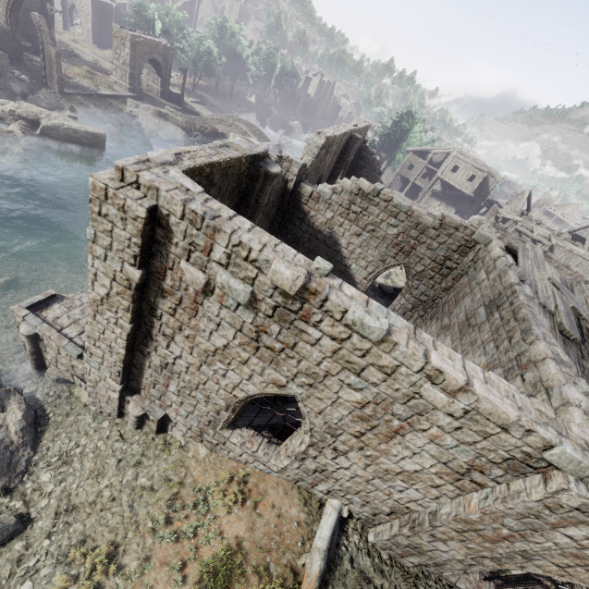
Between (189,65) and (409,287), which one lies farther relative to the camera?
(189,65)

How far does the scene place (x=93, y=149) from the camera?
25536 millimetres

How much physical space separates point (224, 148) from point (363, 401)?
283 inches

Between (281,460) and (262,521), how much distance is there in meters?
1.48

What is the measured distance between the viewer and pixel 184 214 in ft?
17.6

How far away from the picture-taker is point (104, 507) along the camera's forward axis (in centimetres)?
796

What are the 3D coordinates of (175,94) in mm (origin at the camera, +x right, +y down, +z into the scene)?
(-18262, -30614, 45269)

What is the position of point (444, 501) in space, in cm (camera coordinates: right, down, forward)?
(337, 465, 666)

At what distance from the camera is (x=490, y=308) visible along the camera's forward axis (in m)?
9.87

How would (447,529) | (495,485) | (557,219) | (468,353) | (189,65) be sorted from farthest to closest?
1. (557,219)
2. (189,65)
3. (468,353)
4. (447,529)
5. (495,485)

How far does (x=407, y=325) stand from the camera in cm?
540

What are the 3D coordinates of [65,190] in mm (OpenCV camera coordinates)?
(-17405, -7868, 22434)

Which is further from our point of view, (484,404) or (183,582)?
(183,582)

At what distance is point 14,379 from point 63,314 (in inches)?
127

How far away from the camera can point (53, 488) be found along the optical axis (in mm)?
8197

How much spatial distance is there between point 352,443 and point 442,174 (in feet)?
135

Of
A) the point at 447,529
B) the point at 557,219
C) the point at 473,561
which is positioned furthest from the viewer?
the point at 557,219

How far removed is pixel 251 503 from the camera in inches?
318

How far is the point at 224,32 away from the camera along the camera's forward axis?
5799cm

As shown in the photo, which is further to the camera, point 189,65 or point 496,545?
point 189,65

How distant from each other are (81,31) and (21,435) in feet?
210

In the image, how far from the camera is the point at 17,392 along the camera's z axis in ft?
32.8

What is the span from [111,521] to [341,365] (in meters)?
7.53
